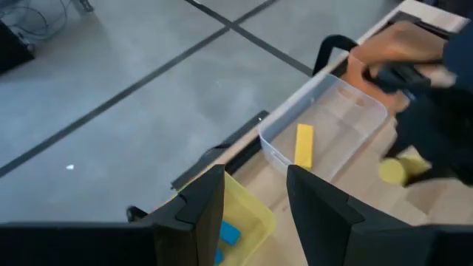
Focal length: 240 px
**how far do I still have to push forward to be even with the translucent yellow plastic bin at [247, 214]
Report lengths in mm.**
Roughly 236 millimetres.

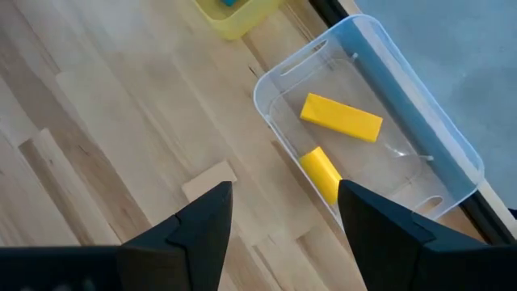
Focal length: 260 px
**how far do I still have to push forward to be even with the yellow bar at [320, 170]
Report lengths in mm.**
Roughly 164 millimetres.

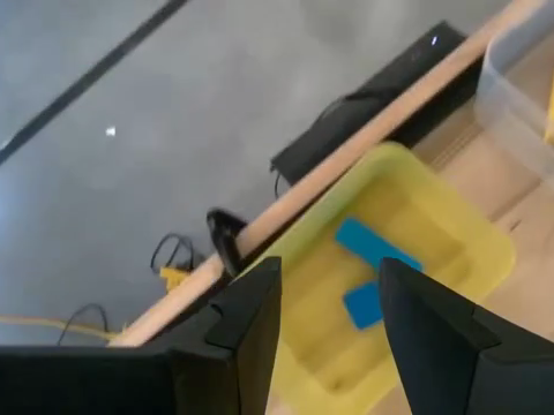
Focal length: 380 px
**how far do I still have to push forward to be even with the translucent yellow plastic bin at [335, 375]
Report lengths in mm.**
Roughly 147 millimetres.

